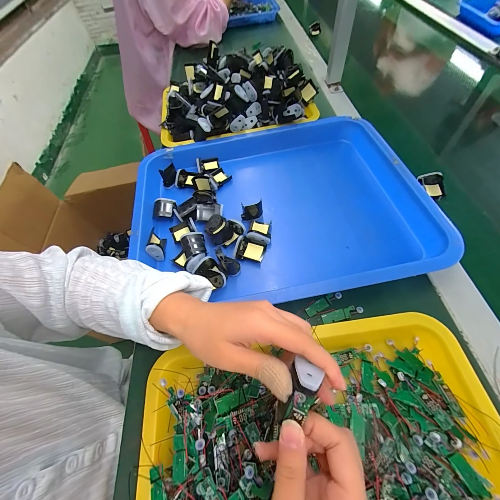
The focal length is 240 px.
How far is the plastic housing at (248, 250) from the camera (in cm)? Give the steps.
Edges: (235, 245), (264, 255)
Physical span ≈ 4.5 cm
Span in the image = √((264 - 235)² + (255 - 245)²) = 31 px
Distance = focal length × physical span / span in the image = 240 × 4.5 / 31 = 34.8 cm
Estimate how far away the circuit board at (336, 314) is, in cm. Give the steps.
Edges: (321, 320), (356, 311)
Physical span ≈ 4.5 cm
Span in the image = √((356 - 321)² + (320 - 311)²) = 36 px
Distance = focal length × physical span / span in the image = 240 × 4.5 / 36 = 30.0 cm
